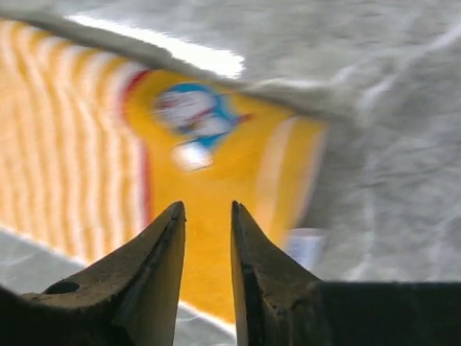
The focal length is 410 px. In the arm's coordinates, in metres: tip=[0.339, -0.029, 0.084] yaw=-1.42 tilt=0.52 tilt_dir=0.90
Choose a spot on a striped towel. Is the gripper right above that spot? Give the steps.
Striped towel: at (51, 138)
Where the gripper would land: (242, 163)
Error right in the image ~ -0.134 m
Error up in the image ~ -0.021 m, after correcting for the viewing angle (in raw pixels, the point is above the landing spot)
Image right, in the arm's axes = (cos(yaw), sin(yaw)) = (cos(-1.42), sin(-1.42)) = (0.150, -0.989)
Image up, in the arm's axes = (-sin(yaw), cos(yaw)) = (0.989, 0.150)
Move = error right * image right + error up * image up = -0.134 * (0.150, -0.989) + (-0.021) * (0.989, 0.150) = (-0.041, 0.129) m
Goal = tip + move = (0.339, -0.029) + (-0.041, 0.129) = (0.298, 0.100) m
Distance to move = sqrt((-0.041)**2 + 0.129**2) = 0.135 m
Lined up (within 0.02 m)? 0.135 >= 0.02, so no
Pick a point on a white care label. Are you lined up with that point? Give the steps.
White care label: at (307, 243)
Where the gripper would land: (242, 163)
Error right in the image ~ 0.028 m
Error up in the image ~ -0.063 m
Image right, in the arm's axes = (cos(yaw), sin(yaw)) = (cos(-1.42), sin(-1.42)) = (0.150, -0.989)
Image up, in the arm's axes = (-sin(yaw), cos(yaw)) = (0.989, 0.150)
Move = error right * image right + error up * image up = 0.028 * (0.150, -0.989) + (-0.063) * (0.989, 0.150) = (-0.058, -0.037) m
Goal = tip + move = (0.339, -0.029) + (-0.058, -0.037) = (0.281, -0.066) m
Distance to move = sqrt((-0.058)**2 + (-0.037)**2) = 0.069 m
Lined up (within 0.02 m)? 0.069 >= 0.02, so no
